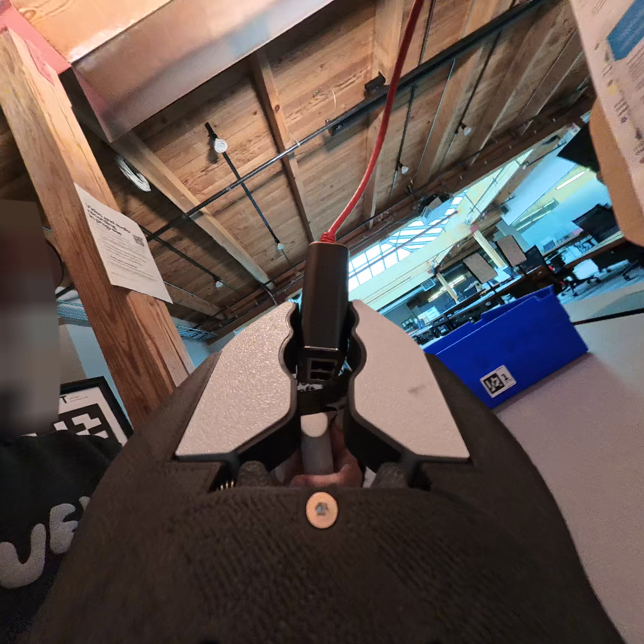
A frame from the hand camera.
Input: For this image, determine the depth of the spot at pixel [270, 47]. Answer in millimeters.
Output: Depth: 2249mm.
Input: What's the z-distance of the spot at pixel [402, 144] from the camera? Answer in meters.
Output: That's 4.287m.
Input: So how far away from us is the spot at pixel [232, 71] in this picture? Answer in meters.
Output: Approximately 2.263m.
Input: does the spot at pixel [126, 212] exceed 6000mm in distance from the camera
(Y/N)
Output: N.
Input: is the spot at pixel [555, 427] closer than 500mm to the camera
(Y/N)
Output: Y.
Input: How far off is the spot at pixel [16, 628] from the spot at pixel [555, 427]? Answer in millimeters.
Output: Roughly 483mm in a straight line.
